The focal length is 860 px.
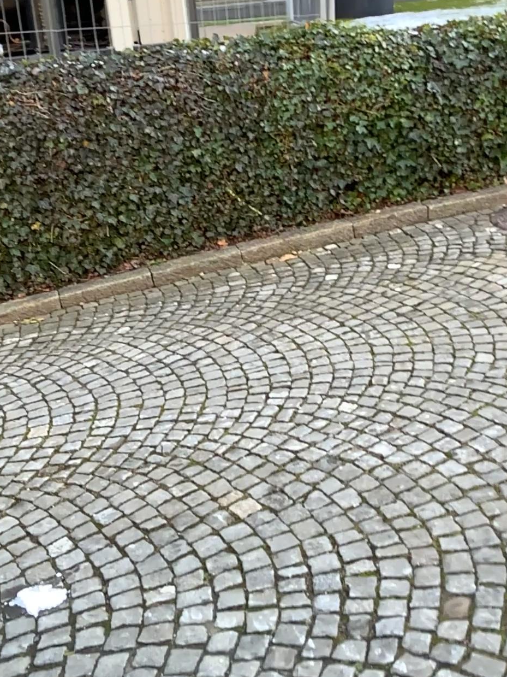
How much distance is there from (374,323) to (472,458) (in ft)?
4.90

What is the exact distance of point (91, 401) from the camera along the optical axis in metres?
4.30

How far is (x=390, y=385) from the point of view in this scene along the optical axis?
3.99 metres

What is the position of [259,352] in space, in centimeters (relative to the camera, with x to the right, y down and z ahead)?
(3, 7, 455)

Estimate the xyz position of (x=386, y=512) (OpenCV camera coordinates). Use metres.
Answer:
(0.46, 0.60, 3.04)

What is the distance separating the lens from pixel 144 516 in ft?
10.7

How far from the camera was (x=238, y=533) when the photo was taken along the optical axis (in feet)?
10.1

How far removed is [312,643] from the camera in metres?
2.46

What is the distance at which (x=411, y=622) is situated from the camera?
2474 mm

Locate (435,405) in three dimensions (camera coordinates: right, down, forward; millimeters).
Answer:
(789, 291, 3748)

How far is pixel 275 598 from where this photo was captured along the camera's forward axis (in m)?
2.68

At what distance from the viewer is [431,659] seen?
7.63 feet

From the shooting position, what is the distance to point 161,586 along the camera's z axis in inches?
112
